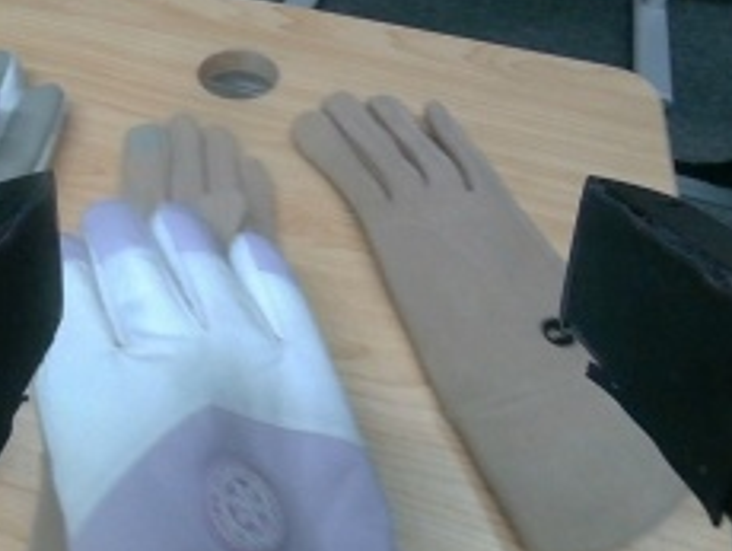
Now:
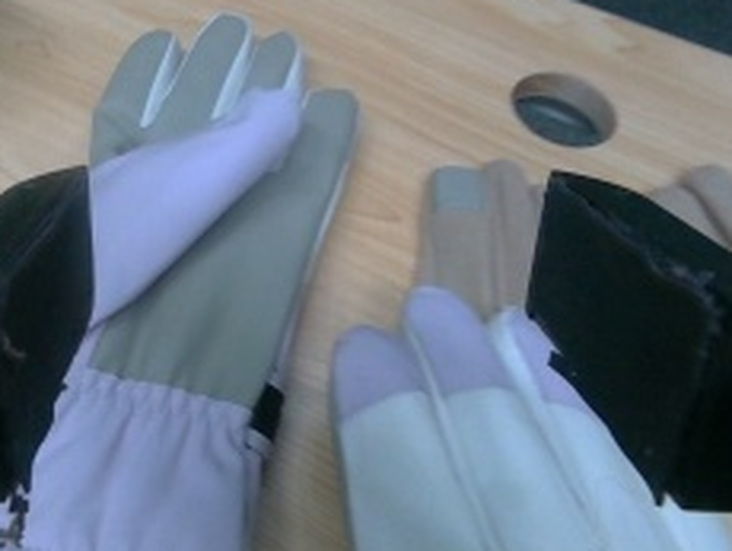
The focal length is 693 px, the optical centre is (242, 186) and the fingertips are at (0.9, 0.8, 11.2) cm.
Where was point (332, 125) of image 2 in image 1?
[40, 110]
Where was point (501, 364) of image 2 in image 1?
[149, 236]
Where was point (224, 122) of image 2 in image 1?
out of view
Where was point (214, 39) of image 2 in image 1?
out of view
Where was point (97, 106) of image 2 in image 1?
out of view
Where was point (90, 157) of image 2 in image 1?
out of view
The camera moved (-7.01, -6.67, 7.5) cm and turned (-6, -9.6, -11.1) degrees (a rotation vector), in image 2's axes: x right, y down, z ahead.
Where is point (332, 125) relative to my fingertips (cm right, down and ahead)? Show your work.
Same point in image 1: (40, 110)
Lens distortion: small
Without the rotation = (40, 110) rotated by (6, 9.6, 11.1) degrees = (183, 13)
Disparity in x = 183 - 332 = -149 px
Pixels from centre = 183 - 242 = -59 px
Depth = (focal length * move right - pixels from centre * move ahead) / disparity = (693 * (-7.01) - (-59) * 7.5) / (-149) = (-4857.93 - (-442.5)) / (-149) = -4415.43 / (-149) = 29.6 cm
Right of the camera = (x - centre x) * depth / focal length = (332 - 242) * 29.6 / 693 = 3.8 cm
Down from the camera = (y - centre y) * depth / focal length = (125 - 186) * 29.6 / 693 = -2.6 cm
Offset = (right, down, depth) - fingertips = (3.8, -2.6, 29.6) - (0.9, 0.8, 11.2) = (2.9, -3.4, 18.4) cm
If I closed now, would that point be between the fingertips? no
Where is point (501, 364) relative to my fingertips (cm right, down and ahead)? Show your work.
Same point in image 1: (149, 236)
Lens distortion: small
Without the rotation = (149, 236) rotated by (6, 9.6, 11.1) degrees = (264, 156)
Disparity in x = 264 - 501 = -237 px
Pixels from centre = 264 - 242 = 22 px
Depth = (focal length * move right - pixels from centre * move ahead) / disparity = (693 * (-7.01) - 22 * 7.5) / (-237) = (-4857.93 - 165) / (-237) = -5022.93 / (-237) = 21.2 cm
Right of the camera = (x - centre x) * depth / focal length = (501 - 242) * 21.2 / 693 = 7.9 cm
Down from the camera = (y - centre y) * depth / focal length = (364 - 186) * 21.2 / 693 = 5.4 cm
Offset = (right, down, depth) - fingertips = (7.9, 5.4, 21.2) - (0.9, 0.8, 11.2) = (7.0, 4.6, 10.0) cm
If I closed now, would that point be between the fingertips? no
